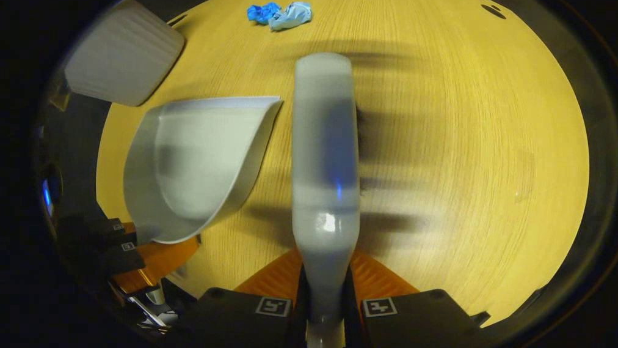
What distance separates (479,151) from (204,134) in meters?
0.251

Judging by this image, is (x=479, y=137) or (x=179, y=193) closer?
(x=479, y=137)

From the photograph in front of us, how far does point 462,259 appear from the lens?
0.113 meters

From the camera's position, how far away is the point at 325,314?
8.7 centimetres

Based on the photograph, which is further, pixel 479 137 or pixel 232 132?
pixel 232 132

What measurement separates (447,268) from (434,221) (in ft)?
0.184

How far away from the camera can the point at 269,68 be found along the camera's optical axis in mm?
164

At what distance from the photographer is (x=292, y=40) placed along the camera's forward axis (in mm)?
160

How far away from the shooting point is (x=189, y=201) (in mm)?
180

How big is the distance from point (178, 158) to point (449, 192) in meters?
0.266

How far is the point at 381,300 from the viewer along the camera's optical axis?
6.3 centimetres

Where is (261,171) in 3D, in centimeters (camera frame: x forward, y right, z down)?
(16.0, -4.0, -0.2)

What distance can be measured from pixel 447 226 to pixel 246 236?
6.78 inches

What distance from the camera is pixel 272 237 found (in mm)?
158

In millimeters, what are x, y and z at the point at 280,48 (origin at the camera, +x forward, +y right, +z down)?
(163, -33, -147)

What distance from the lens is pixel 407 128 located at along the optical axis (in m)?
0.127

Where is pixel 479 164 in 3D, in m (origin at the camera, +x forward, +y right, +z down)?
(0.109, 0.133, -0.007)

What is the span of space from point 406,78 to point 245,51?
177 millimetres

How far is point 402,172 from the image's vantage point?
0.130 metres

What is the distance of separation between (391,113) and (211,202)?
183 mm

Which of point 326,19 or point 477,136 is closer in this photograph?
point 477,136
